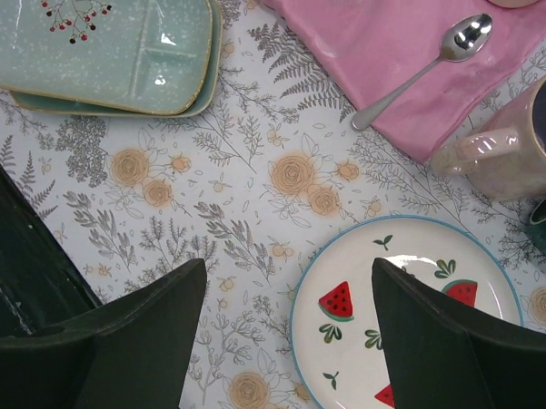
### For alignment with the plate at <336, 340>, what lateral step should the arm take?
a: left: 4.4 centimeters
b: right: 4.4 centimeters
b

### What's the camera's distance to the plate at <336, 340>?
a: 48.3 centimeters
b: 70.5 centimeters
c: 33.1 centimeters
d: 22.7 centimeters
c

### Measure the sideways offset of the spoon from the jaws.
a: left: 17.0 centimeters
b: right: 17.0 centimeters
b

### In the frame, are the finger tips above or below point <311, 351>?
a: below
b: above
b

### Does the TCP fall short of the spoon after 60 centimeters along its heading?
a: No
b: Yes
a

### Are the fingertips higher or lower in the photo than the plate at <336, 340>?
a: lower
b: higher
b

